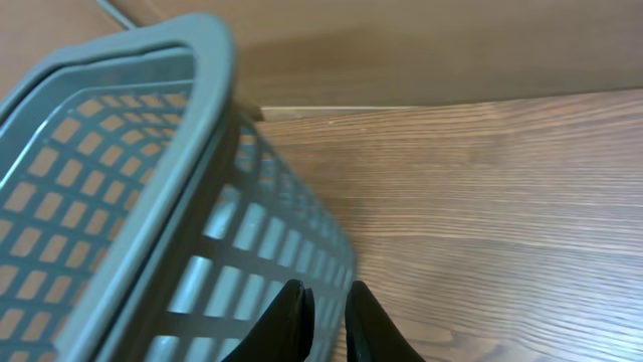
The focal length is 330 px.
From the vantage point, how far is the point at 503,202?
1.056 ft

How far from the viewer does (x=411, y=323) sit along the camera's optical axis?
1.033 ft

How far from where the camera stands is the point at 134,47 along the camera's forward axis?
209 millimetres

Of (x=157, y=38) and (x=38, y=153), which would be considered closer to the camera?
(x=157, y=38)

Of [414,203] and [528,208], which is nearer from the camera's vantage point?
[528,208]

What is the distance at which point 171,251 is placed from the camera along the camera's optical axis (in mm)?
131

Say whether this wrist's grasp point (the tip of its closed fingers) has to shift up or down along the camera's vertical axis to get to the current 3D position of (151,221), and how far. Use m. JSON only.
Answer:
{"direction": "up", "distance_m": 0.019}

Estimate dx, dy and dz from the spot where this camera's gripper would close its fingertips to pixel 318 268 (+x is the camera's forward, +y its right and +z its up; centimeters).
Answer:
(16.7, -0.2, -3.6)

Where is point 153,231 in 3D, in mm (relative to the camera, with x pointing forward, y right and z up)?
(117, -61, -18)

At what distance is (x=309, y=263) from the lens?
247 millimetres

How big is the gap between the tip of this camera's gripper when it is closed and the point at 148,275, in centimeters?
6.7

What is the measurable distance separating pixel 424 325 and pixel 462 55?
0.28 metres

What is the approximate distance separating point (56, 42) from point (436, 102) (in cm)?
52.4

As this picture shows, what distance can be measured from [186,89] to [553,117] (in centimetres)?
34.9

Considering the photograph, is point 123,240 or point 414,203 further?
point 414,203

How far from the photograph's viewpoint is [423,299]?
12.55 inches

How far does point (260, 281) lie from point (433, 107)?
0.32 metres

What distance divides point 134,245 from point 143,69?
6.09 inches

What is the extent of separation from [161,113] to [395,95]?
29.0cm

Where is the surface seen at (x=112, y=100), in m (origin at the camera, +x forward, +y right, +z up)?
(0.308, -0.200, 0.078)

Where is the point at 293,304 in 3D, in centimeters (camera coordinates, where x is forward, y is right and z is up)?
(7.7, -0.7, -2.9)

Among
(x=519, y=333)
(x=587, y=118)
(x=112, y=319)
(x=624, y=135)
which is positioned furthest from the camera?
(x=587, y=118)

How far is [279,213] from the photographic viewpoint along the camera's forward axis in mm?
205

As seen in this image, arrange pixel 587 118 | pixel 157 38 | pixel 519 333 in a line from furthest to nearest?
1. pixel 587 118
2. pixel 519 333
3. pixel 157 38

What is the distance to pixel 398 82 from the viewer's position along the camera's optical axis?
41.2 centimetres

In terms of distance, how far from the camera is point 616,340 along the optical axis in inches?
9.60

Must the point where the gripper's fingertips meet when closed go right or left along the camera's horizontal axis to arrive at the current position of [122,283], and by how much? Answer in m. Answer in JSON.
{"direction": "left", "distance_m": 0.067}
